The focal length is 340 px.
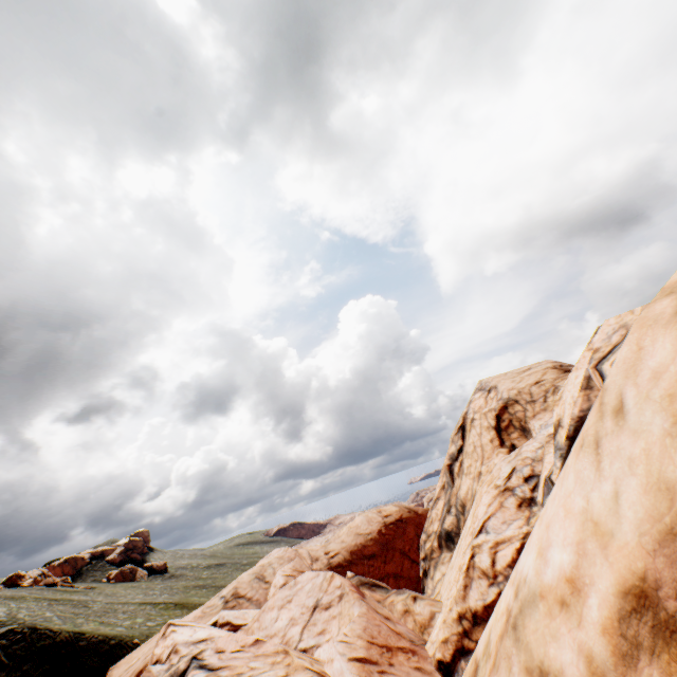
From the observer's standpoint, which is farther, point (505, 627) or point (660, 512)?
point (505, 627)

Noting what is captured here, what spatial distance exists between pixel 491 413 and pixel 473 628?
9502 mm

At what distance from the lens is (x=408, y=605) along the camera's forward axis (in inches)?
584

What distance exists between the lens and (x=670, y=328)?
121 centimetres

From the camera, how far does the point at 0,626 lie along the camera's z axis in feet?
92.3

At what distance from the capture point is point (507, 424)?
53.6 feet

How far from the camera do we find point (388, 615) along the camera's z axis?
13.2 metres

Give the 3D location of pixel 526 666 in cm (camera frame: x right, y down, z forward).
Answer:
(83, 145, 149)

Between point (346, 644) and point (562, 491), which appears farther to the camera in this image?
point (346, 644)

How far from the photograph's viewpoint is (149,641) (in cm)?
2392

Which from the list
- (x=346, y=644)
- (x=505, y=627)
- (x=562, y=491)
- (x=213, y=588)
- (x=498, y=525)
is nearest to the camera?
(x=562, y=491)

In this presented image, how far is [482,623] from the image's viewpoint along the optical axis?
970 cm

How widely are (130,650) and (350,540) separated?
70.6 ft

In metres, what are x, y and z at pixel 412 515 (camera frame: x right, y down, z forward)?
(5.78, 13.94, 26.62)

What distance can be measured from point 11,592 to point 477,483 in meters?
81.3

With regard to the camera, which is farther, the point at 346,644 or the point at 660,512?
the point at 346,644

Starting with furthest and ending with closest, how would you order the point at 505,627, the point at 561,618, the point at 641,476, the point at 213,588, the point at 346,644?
the point at 213,588, the point at 346,644, the point at 505,627, the point at 561,618, the point at 641,476

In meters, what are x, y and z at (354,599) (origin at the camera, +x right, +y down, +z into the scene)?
(0.63, 10.06, 13.06)

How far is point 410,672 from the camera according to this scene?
32.3 feet

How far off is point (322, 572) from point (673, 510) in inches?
703

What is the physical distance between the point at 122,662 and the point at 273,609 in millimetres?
18408

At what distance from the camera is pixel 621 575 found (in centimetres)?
111

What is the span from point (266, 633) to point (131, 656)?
1768 cm
